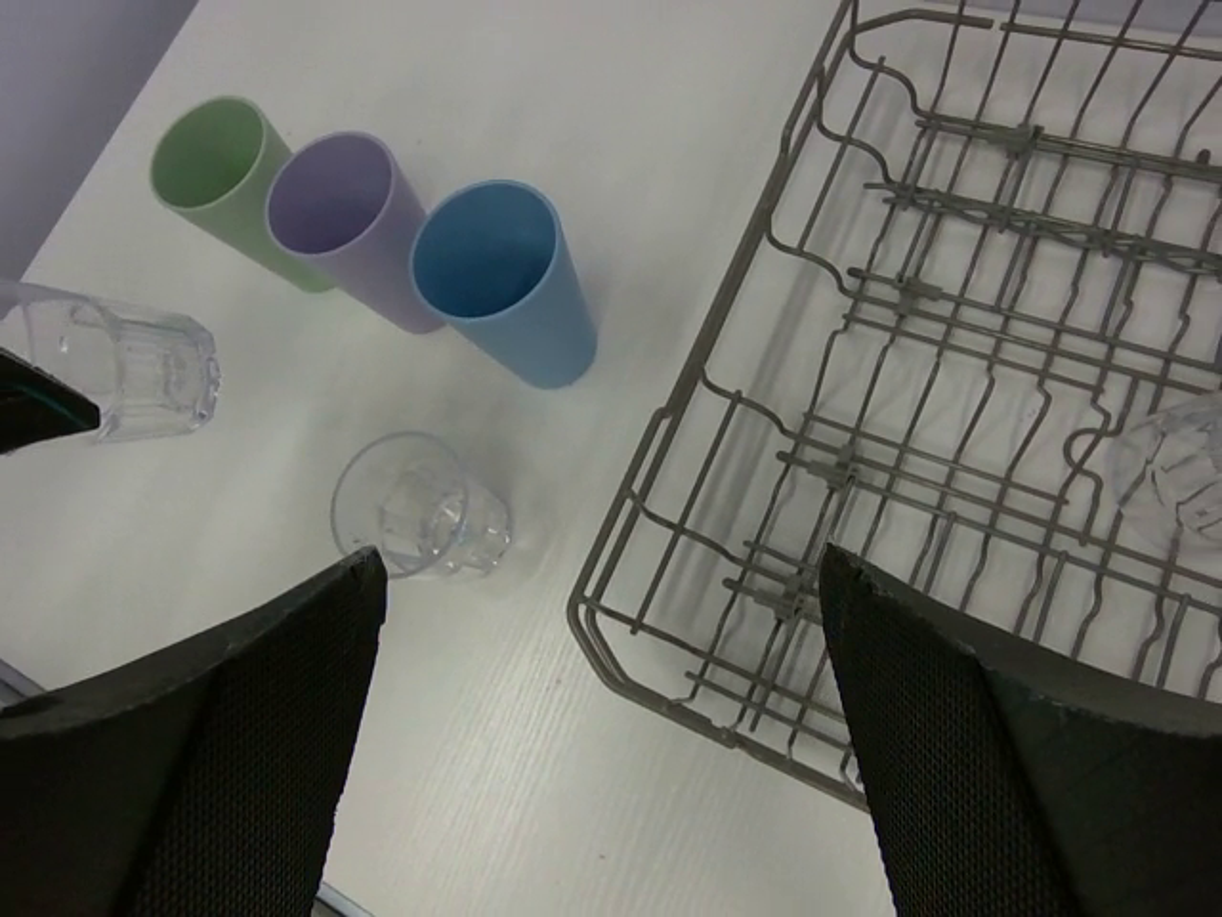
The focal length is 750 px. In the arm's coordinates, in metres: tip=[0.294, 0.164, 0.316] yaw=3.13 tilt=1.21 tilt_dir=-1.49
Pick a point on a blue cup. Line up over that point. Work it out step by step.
Blue cup: at (493, 272)
Going straight down, the gripper lands at: (724, 664)
Offset right in the picture: about -0.123 m
Offset up in the picture: about 0.234 m
Picture right, in the arm's axes = (cos(yaw), sin(yaw)) = (cos(3.13), sin(3.13)) = (-1.000, 0.012)
Picture up, in the arm's axes = (-sin(yaw), cos(yaw)) = (-0.012, -1.000)
Move = offset right * picture right + offset up * picture up = -0.123 * (-1.000, 0.012) + 0.234 * (-0.012, -1.000) = (0.120, -0.235) m
Target = tip + move = (0.294, 0.164) + (0.120, -0.235) = (0.414, -0.071) m
Length of the move = sqrt(0.120^2 + (-0.235)^2) = 0.264 m
Lined up to begin with (within 0.02 m)? 0.264 >= 0.02, so no
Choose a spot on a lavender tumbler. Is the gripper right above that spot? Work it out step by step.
Lavender tumbler: at (346, 211)
Going straight down, the gripper lands at: (724, 664)
Offset right in the picture: about -0.224 m
Offset up in the picture: about 0.289 m
Picture right, in the arm's axes = (cos(yaw), sin(yaw)) = (cos(3.13), sin(3.13)) = (-1.000, 0.012)
Picture up, in the arm's axes = (-sin(yaw), cos(yaw)) = (-0.012, -1.000)
Move = offset right * picture right + offset up * picture up = -0.224 * (-1.000, 0.012) + 0.289 * (-0.012, -1.000) = (0.221, -0.292) m
Target = tip + move = (0.294, 0.164) + (0.221, -0.292) = (0.515, -0.128) m
Length of the move = sqrt(0.221^2 + (-0.292)^2) = 0.366 m
Lined up (within 0.02 m)? 0.366 >= 0.02, so no
